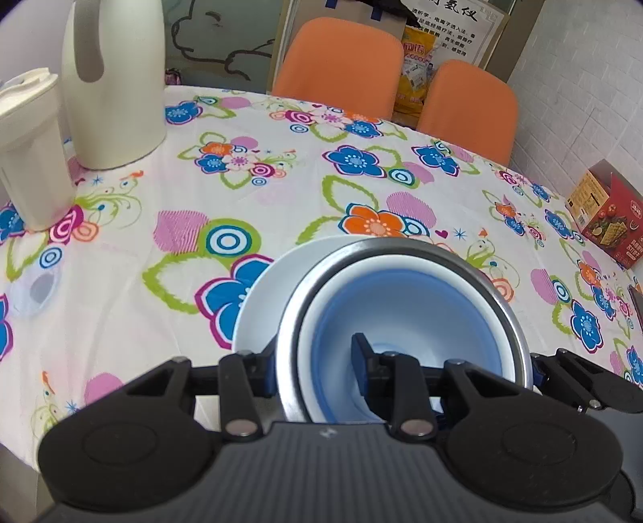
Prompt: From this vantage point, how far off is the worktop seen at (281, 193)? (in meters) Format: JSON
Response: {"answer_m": 0.295}

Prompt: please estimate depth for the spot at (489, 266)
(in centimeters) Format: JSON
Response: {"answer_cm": 30.5}

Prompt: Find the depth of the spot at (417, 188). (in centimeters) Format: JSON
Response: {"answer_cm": 36.6}

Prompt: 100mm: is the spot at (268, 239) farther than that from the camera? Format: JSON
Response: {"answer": true}

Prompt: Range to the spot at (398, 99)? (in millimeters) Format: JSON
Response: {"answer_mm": 1094}

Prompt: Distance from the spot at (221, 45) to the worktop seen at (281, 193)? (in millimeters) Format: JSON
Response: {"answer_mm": 1344}

